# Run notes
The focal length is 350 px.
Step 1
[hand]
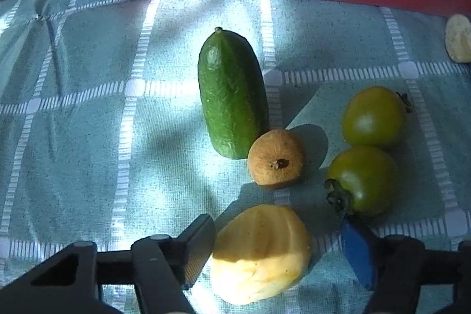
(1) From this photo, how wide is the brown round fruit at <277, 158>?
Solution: about 2.9 cm
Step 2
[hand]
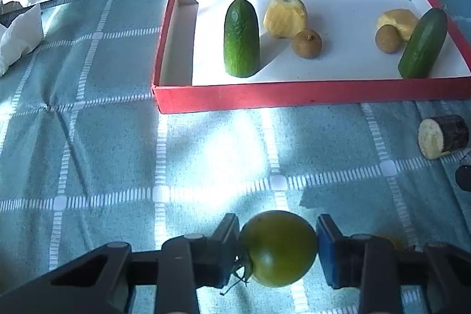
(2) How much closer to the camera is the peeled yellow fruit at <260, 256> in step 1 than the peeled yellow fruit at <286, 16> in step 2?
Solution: 20.0 cm
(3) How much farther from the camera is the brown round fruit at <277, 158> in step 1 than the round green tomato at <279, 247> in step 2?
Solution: 3.2 cm
